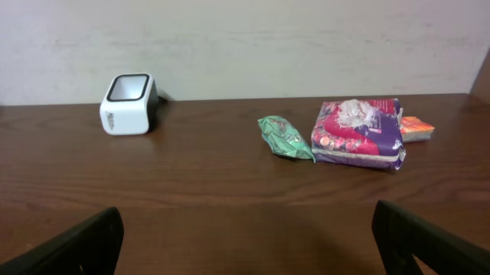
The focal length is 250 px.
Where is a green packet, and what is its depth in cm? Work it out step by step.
Location: (281, 136)
Edges: (272, 151), (298, 132)
Size in the image = √((298 - 272)² + (151 - 132)²) = 32 px
Real size ≈ 5.2 cm
Depth = focal length × real size / size in the image = 250 × 5.2 / 32 = 40.6 cm
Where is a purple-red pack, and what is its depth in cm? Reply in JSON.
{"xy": [356, 134], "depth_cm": 35.9}
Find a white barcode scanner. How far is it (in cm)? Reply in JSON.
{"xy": [130, 102], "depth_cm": 45.3}
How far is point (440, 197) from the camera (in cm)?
31.8
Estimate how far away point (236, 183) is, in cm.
35.3
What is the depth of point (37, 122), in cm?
53.9
